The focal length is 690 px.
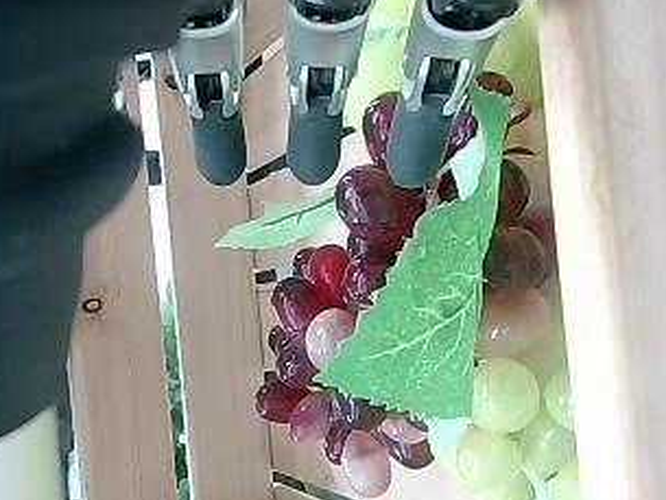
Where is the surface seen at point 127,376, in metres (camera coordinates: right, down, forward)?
(-0.147, 0.090, 0.474)

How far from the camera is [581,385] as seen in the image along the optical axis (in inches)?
4.01

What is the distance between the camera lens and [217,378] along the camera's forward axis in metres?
0.486

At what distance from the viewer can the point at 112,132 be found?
0.062 m

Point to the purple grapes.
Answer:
[330, 328]

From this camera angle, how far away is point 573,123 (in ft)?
0.338

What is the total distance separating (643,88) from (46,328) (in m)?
0.086

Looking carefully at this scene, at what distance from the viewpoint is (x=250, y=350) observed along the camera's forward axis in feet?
1.631

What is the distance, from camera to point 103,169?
0.062m

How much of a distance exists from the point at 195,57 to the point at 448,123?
0.059m

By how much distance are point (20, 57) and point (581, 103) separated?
7.6 cm

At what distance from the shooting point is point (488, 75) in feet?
0.684

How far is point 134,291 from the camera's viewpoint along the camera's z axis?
485 mm

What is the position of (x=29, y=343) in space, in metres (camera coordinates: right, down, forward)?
(-0.028, 0.009, 0.061)

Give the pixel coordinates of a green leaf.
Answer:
(431, 306)
